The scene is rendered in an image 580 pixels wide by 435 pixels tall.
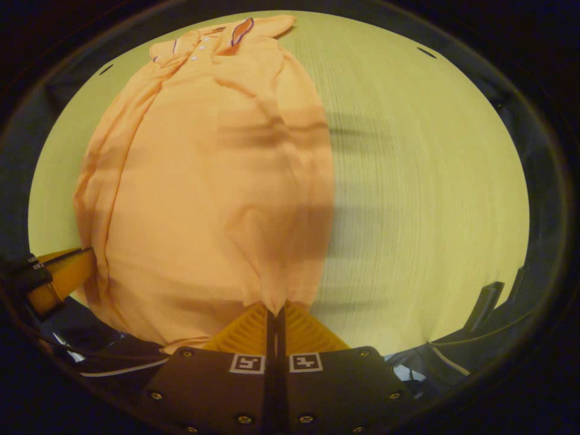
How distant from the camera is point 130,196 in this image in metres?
0.122

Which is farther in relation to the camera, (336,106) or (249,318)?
(336,106)

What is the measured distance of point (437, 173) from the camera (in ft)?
0.435

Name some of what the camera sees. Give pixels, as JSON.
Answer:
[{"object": "collar", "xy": [226, 39]}]

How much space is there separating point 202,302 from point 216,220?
0.071m

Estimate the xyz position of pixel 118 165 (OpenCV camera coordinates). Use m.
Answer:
(-0.157, -0.057, 0.121)

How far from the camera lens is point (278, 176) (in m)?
0.125

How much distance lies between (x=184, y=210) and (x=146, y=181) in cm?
4.9

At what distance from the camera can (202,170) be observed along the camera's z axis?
0.126m

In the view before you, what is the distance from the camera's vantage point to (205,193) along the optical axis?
4.92 inches

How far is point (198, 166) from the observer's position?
12.6 centimetres

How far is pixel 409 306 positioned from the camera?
123 millimetres

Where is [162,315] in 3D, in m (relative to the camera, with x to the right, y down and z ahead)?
(-0.107, 0.095, 0.119)

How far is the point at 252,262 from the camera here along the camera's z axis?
122mm

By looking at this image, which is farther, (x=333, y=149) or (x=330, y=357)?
(x=333, y=149)

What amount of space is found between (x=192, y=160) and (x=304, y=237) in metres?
0.104

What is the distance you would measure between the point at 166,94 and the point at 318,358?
0.858 feet
